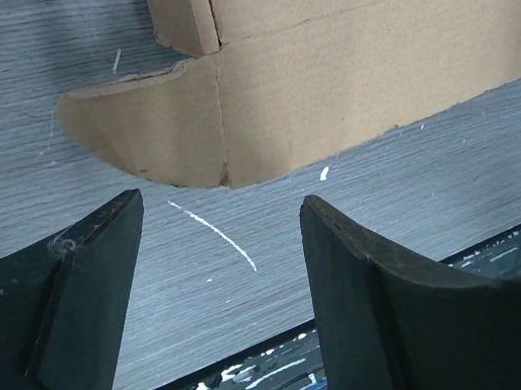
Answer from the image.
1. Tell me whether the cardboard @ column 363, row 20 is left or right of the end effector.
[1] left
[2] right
2
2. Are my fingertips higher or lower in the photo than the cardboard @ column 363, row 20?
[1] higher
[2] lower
2
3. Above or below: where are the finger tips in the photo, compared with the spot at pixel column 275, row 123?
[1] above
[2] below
2
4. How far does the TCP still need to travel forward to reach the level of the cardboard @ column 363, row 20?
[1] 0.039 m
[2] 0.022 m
1
